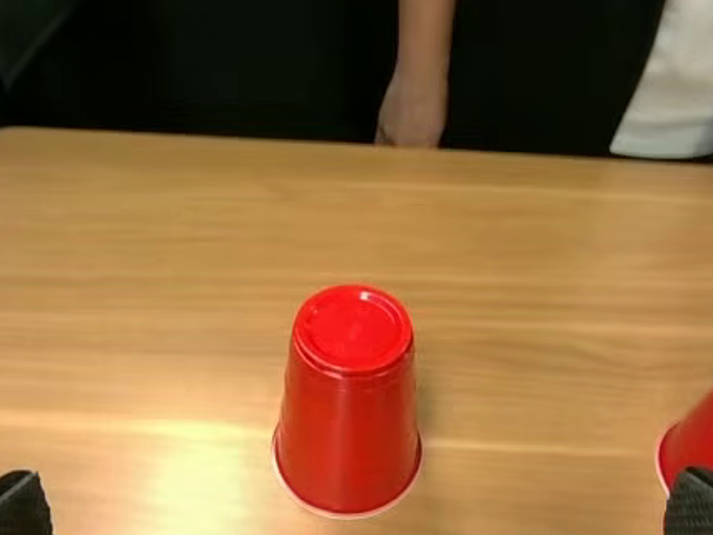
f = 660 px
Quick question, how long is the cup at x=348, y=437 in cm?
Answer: approx. 13.6cm
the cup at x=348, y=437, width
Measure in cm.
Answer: approx. 7.2cm
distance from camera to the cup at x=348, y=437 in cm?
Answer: approx. 34.7cm
